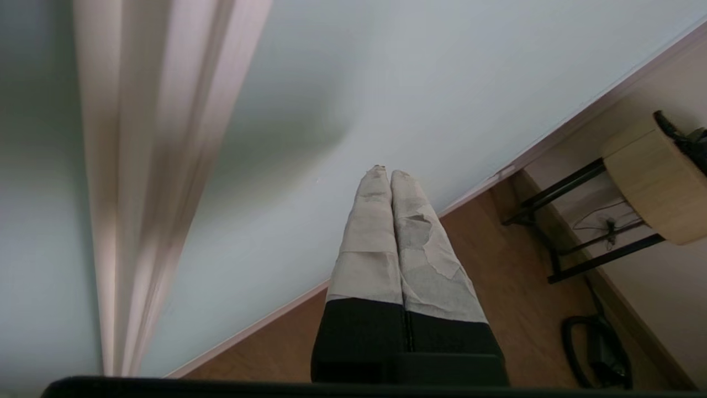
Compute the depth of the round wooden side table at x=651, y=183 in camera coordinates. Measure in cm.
roughly 100.7 cm
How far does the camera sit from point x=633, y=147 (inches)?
roughly 40.9 in
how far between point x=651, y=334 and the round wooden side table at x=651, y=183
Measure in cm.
roughly 82.6 cm
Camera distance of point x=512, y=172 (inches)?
roughly 62.3 in
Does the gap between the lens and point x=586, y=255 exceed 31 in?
yep
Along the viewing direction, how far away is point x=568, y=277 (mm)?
roughly 1336 mm
